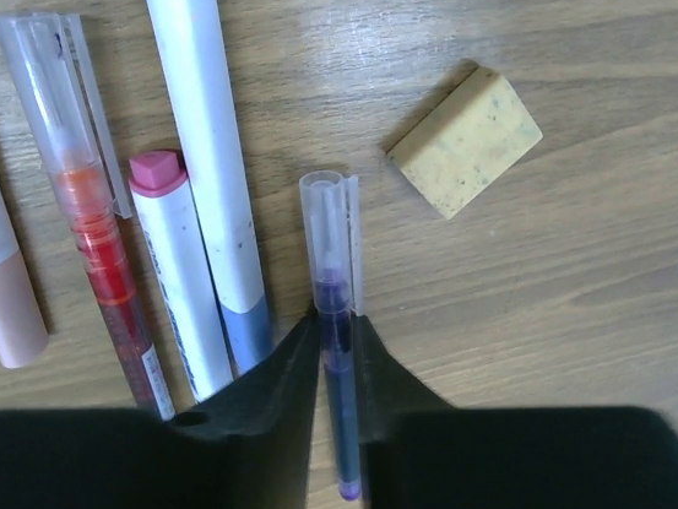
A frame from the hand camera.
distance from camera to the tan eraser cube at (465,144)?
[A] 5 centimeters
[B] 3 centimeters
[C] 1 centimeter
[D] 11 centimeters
D
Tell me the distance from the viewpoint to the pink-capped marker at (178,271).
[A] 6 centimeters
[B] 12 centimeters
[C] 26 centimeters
B
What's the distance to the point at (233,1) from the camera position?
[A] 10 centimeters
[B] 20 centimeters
A
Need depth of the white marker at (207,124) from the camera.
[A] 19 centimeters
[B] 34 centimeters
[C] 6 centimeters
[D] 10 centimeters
D
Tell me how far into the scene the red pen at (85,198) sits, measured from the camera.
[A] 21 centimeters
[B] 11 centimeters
B
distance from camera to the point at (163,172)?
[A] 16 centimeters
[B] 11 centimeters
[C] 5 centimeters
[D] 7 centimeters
B
